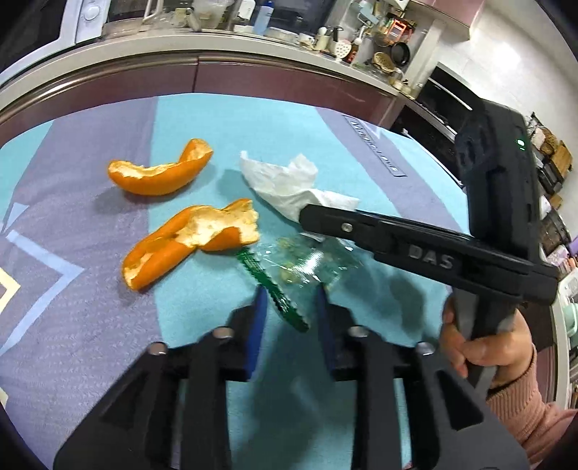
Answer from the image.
What distance is the spot at pixel [301, 348] from the camera at? Report lengths in centimetres. No need to be exact.
About 11 centimetres from the camera.
Point to the crumpled white tissue.
[289, 180]
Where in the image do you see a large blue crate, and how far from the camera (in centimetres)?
I can't spot any large blue crate.
please estimate depth for the spot at pixel [356, 125]
Report lengths in centimetres. No need to be exact.
Roughly 36 centimetres.
